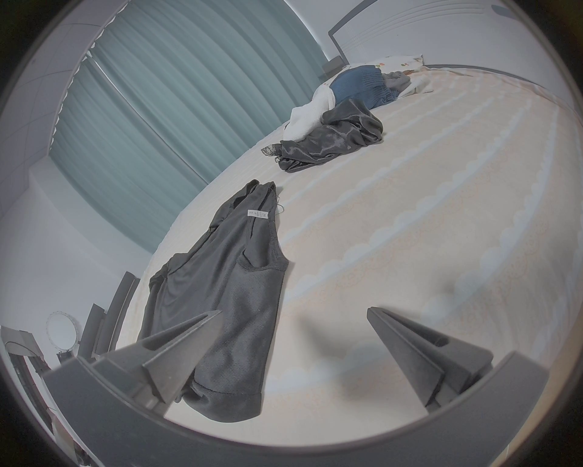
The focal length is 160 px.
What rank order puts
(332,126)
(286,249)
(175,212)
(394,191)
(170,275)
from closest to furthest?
(394,191) → (286,249) → (332,126) → (170,275) → (175,212)

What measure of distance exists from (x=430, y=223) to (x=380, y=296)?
76 millimetres

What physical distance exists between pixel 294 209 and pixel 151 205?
2.207m

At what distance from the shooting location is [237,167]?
838 mm

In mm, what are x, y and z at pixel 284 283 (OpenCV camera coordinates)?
(-7, 52, 161)

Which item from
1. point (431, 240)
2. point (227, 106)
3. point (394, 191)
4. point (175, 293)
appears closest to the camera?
point (431, 240)

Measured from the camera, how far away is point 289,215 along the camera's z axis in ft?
0.754

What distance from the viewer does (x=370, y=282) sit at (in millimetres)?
112

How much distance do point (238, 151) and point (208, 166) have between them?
35.3 cm

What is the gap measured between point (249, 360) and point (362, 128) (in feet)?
1.116

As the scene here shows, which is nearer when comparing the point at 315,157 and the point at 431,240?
the point at 431,240

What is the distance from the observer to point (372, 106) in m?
0.321

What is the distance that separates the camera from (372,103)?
31.4 cm

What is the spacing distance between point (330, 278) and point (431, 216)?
0.106 metres

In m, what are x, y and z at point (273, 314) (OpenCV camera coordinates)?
(-0.017, 0.076, 0.140)

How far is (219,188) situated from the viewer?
28.41 inches

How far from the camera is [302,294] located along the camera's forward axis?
141 mm

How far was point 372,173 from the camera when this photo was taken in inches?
7.24

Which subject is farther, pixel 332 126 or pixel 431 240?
pixel 332 126

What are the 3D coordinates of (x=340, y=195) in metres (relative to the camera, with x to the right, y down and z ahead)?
(0.064, -0.049, 0.194)

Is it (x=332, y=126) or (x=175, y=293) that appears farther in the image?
(x=175, y=293)

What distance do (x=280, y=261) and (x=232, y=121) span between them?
1.582 m

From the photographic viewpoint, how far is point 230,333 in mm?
143
